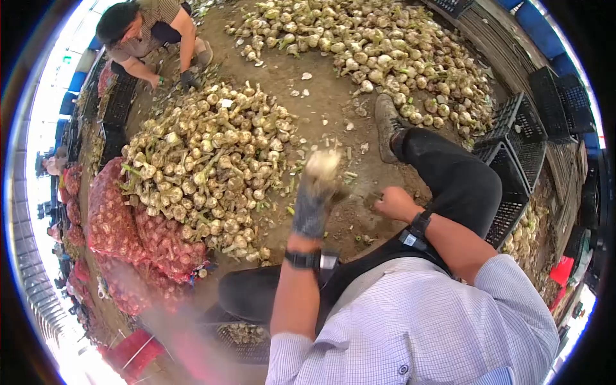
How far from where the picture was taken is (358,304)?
11.88 inches

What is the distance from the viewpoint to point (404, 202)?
0.429 m

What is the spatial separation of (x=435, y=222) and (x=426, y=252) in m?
0.074

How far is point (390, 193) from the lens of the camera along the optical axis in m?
0.463

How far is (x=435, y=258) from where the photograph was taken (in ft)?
1.167

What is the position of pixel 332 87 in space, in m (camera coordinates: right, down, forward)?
(0.090, -0.457, 0.703)

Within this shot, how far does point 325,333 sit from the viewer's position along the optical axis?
0.270 m

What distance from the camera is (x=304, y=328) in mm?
328

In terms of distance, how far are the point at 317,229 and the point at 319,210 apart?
42 mm

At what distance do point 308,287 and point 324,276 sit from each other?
0.128ft

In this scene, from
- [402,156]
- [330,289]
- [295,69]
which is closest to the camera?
[330,289]

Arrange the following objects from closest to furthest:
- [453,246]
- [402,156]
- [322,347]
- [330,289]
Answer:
[322,347] < [453,246] < [330,289] < [402,156]

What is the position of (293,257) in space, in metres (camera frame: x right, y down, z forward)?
(-0.030, 0.104, 0.345)

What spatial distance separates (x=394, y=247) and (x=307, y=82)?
699 mm

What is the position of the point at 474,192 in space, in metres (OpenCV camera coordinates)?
(0.374, -0.016, 0.334)

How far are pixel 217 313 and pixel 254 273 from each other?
616mm

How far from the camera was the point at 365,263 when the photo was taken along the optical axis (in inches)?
16.73

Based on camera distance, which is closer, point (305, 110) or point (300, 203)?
point (300, 203)

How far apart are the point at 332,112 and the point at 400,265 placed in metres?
0.610

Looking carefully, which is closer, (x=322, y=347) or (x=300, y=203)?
(x=322, y=347)

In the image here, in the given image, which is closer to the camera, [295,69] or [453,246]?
[453,246]

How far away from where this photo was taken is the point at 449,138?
0.627m

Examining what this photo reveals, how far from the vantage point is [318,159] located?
35.4 centimetres
